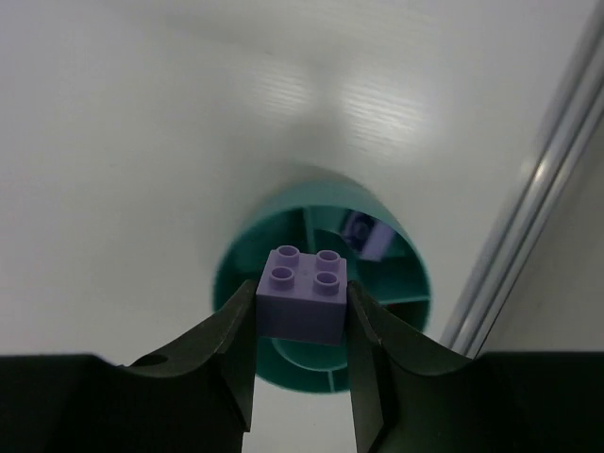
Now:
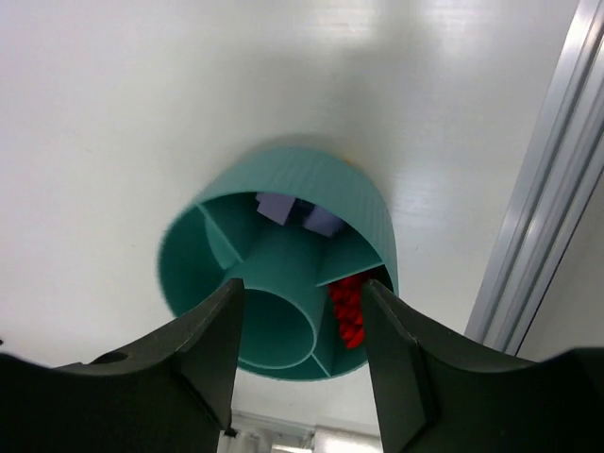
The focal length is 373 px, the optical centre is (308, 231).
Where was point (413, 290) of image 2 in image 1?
hidden
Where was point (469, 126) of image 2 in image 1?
[452, 197]
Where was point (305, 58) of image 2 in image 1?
[336, 121]
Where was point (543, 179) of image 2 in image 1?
[495, 246]
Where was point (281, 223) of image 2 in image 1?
moved
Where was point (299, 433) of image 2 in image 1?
out of view
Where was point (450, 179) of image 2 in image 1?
[432, 236]
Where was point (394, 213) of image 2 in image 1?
hidden
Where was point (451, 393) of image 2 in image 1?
on the gripper
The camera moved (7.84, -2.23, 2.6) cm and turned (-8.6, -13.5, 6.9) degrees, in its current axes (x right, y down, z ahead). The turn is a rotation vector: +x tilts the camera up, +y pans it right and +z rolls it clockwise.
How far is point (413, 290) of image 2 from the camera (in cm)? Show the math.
Same point in image 1: hidden, so can't triangulate
Depth by eye: about 31.9 cm
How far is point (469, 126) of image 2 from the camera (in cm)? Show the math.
Same point in image 1: (452, 197)
Lens distortion: small
With the camera's turn undone = (452, 197) rotated by (8.6, 13.5, -6.9) degrees = (562, 104)
Shift in x = 562 - 469 = 93 px
Pixels from centre = 562 - 308 = 254 px
Depth = (focal length * move right - pixels from centre * move ahead) / shift = (373 * 7.84 - 254 * 2.6) / 93 = (2924.32 - 660.4) / 93 = 2263.92 / 93 = 24.3 cm
